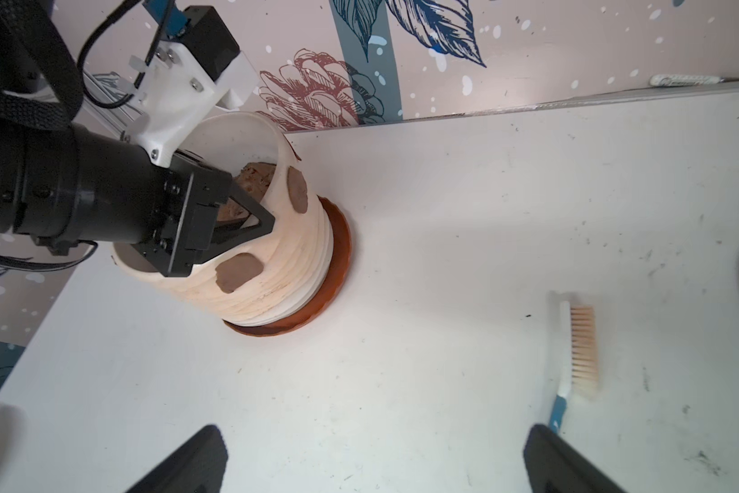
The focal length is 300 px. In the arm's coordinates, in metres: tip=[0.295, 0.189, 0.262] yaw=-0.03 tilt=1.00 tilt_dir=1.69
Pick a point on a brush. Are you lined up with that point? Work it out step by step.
Brush: pixel (583, 346)
Going straight down, the gripper lands at: (430, 450)
Error right in the picture ~ 0.153 m
Error up in the picture ~ 0.081 m
Picture right, in the arm's axes = (cos(yaw), sin(yaw)) = (cos(-0.03), sin(-0.03)) = (1.000, -0.030)
Picture up, in the arm's axes = (-sin(yaw), cos(yaw)) = (0.030, 1.000)
Move = error right * picture right + error up * picture up = 0.153 * (1.000, -0.030) + 0.081 * (0.030, 1.000) = (0.155, 0.076) m
Target = tip + move = (0.295, 0.189) + (0.155, 0.076) = (0.450, 0.265) m
Length of the move = sqrt(0.155**2 + 0.076**2) = 0.173 m
Lined up (within 0.02 m)? 0.173 >= 0.02, so no
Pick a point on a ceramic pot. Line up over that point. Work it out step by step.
Ceramic pot: pixel (276, 285)
Going straight down, the gripper lands at: (430, 450)
Error right in the picture ~ -0.144 m
Error up in the picture ~ 0.141 m
Picture right, in the arm's axes = (cos(yaw), sin(yaw)) = (cos(-0.03), sin(-0.03)) = (1.000, -0.030)
Picture up, in the arm's axes = (-sin(yaw), cos(yaw)) = (0.030, 1.000)
Move = error right * picture right + error up * picture up = -0.144 * (1.000, -0.030) + 0.141 * (0.030, 1.000) = (-0.140, 0.145) m
Target = tip + move = (0.295, 0.189) + (-0.140, 0.145) = (0.155, 0.334) m
Length of the move = sqrt((-0.140)**2 + 0.145**2) = 0.202 m
Lined up already (within 0.02 m)? 0.202 >= 0.02, so no
